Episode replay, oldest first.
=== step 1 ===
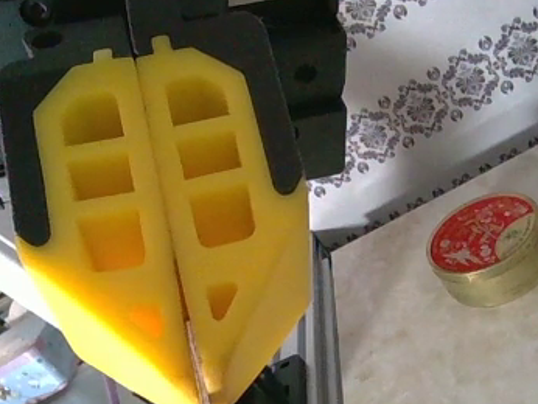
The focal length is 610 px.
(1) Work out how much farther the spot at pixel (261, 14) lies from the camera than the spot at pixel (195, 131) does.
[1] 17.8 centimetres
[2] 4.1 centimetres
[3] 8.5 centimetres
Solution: 2
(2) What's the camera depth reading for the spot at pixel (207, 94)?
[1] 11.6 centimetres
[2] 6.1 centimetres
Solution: 1
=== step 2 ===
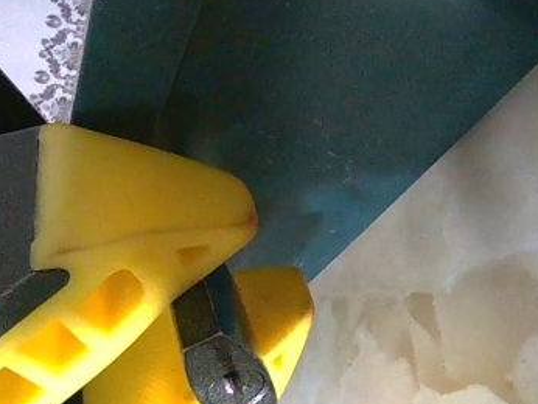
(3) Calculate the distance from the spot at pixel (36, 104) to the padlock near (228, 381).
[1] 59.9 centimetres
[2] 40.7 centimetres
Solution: 1
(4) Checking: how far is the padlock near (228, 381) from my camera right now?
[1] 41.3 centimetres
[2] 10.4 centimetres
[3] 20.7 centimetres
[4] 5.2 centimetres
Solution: 2
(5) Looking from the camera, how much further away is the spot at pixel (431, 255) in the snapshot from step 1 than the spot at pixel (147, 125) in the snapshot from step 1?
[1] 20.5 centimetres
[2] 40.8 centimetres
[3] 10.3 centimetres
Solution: 2
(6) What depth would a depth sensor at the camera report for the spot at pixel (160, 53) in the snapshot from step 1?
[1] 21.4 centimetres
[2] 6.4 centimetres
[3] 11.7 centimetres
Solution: 3
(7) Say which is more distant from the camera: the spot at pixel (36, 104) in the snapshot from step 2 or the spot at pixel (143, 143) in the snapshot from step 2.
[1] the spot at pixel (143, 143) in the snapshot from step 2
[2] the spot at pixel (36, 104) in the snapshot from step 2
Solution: 2
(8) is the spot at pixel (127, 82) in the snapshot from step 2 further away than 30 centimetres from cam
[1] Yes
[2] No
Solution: 2
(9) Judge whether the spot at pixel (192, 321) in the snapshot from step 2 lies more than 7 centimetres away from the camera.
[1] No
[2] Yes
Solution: 2
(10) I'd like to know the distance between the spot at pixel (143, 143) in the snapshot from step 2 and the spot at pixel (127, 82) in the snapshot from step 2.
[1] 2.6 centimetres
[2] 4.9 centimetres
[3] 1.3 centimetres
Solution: 3
